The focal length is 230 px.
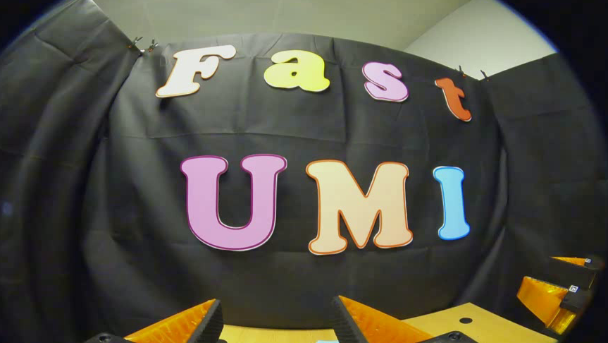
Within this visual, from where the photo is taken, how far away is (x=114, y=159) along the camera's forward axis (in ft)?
1.836

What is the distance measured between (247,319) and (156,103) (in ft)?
2.926

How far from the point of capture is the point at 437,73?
0.843 meters

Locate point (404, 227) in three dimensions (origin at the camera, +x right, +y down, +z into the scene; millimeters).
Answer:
(301, 176, 602)

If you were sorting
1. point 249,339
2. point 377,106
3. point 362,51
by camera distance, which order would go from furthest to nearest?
point 362,51
point 377,106
point 249,339

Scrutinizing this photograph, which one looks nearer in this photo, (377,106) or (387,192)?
(387,192)

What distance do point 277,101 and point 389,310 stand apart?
33.05 inches

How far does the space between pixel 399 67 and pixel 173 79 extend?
0.925 metres

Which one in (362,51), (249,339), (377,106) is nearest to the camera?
(249,339)

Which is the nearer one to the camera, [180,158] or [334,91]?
[180,158]

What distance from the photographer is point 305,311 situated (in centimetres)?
55.2

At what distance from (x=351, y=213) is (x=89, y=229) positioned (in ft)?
2.877

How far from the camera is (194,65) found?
734 millimetres

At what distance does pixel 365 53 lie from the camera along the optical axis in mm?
858

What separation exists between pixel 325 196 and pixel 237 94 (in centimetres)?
47.1

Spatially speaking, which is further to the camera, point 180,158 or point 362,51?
point 362,51

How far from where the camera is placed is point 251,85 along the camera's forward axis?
0.710m

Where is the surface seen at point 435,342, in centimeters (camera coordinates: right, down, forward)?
(5.6, 7.1, 5.1)

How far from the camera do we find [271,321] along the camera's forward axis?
539 millimetres

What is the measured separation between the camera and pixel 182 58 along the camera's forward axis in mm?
752

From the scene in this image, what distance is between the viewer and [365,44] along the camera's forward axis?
2.931ft

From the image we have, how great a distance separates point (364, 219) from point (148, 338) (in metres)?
0.601

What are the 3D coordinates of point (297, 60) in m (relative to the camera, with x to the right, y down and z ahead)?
(-0.011, -0.497, 0.786)
